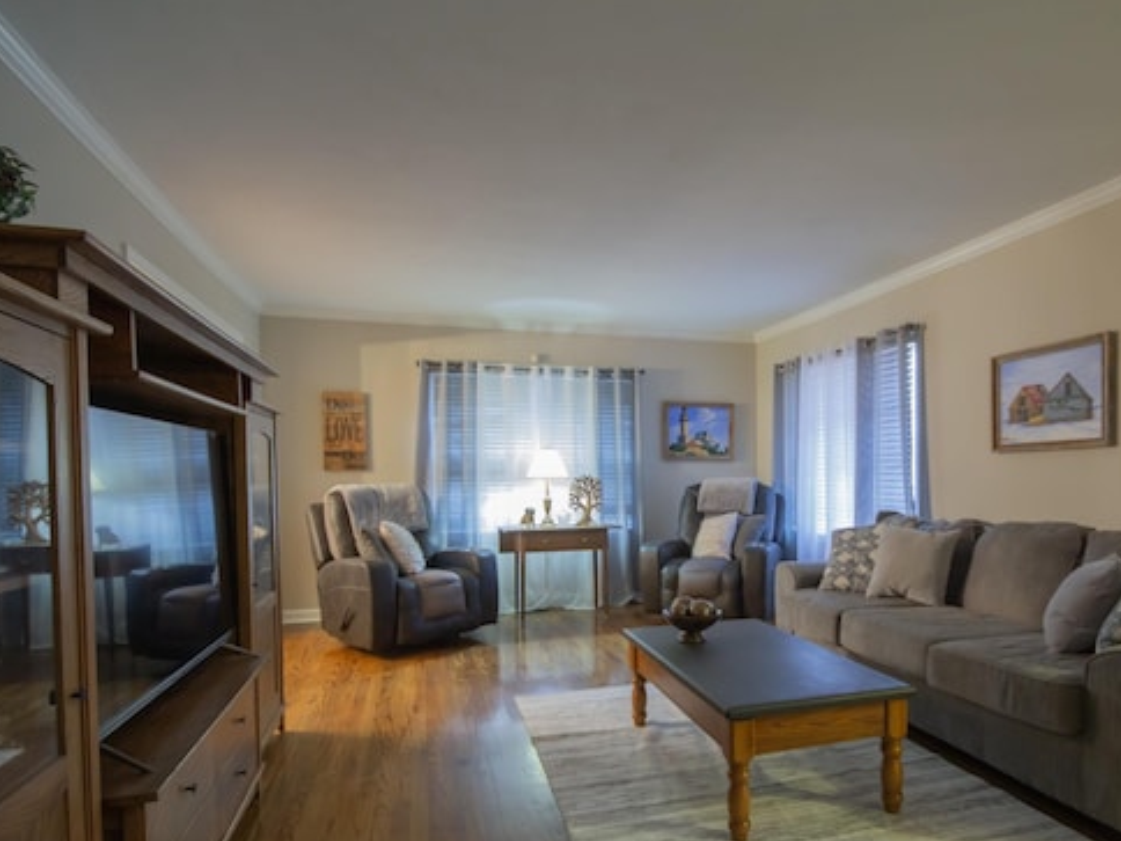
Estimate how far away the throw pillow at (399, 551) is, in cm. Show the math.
Edges: (386, 520), (419, 574)
Real size ≈ 40.5 cm
Size in the image = √((419 − 386)² + (574 − 520)²) = 63 px
Focal length ≈ 680 px
Distance from the camera = focal length × real size ÷ size in the image = 680 × 40.5 ÷ 63 = 437.1 cm
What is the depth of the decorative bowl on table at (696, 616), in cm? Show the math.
Edges: (715, 602), (681, 638)
Real size ≈ 19.3 cm
Size in the image = √((715 − 681)² + (638 − 602)²) = 50 px
Distance from the camera = focal length × real size ÷ size in the image = 680 × 19.3 ÷ 50 = 262.5 cm
